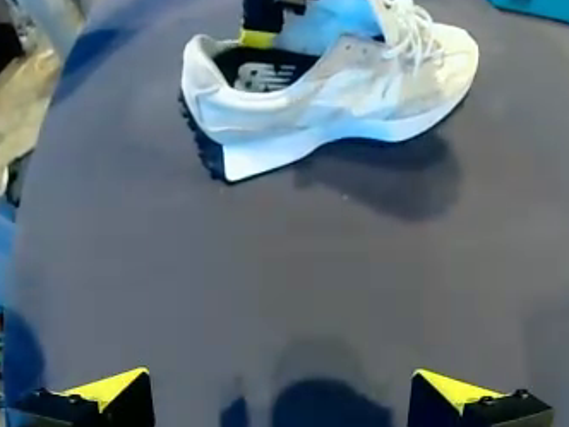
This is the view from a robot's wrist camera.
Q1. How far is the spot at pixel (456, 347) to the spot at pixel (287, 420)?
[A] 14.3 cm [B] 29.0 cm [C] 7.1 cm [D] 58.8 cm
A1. [A]

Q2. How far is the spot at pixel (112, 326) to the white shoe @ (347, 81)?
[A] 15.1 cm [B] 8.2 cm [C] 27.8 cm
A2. [C]

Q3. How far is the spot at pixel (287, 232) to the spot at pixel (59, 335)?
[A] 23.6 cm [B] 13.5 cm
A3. [A]

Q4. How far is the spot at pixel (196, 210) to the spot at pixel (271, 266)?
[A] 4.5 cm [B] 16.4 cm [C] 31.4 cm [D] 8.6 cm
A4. [D]

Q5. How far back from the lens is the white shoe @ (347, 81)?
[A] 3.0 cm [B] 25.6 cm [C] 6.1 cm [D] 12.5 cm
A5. [B]

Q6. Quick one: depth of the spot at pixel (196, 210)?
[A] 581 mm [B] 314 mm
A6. [B]

